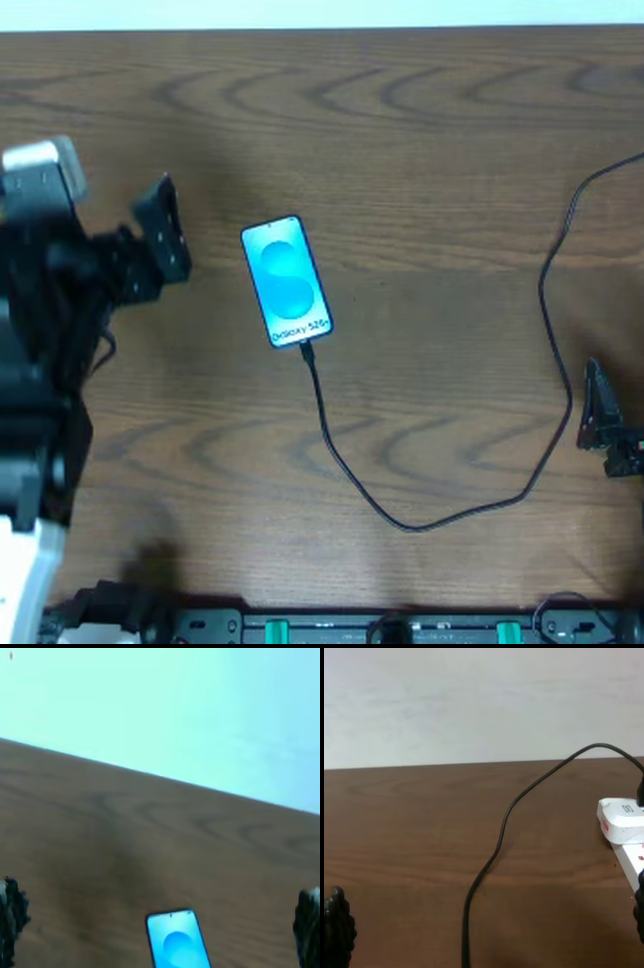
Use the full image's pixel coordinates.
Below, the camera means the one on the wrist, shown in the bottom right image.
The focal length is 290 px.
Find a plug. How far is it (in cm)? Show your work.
Pixel: (632, 815)
Edge pixels: (634, 799), (634, 843)
Span in the image = 843 - 799 = 44 px
Real span ≈ 5.2 cm
Depth = focal length × real span / span in the image = 290 × 5.2 / 44 = 34.3 cm
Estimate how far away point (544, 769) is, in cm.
57.3
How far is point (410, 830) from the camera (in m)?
0.424
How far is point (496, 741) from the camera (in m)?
0.601
